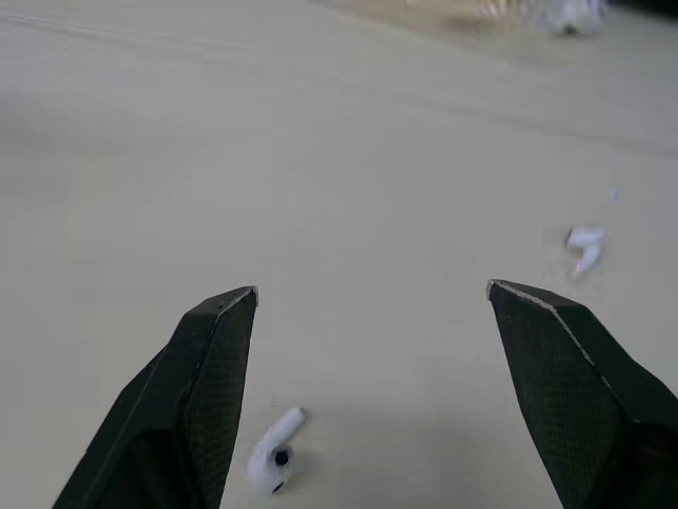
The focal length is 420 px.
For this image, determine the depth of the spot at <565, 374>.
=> around 7.0 centimeters
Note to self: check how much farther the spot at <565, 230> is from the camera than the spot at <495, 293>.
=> around 11.1 centimeters
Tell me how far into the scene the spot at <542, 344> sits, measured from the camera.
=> around 7.7 centimeters
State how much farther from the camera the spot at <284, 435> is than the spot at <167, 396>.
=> around 6.1 centimeters
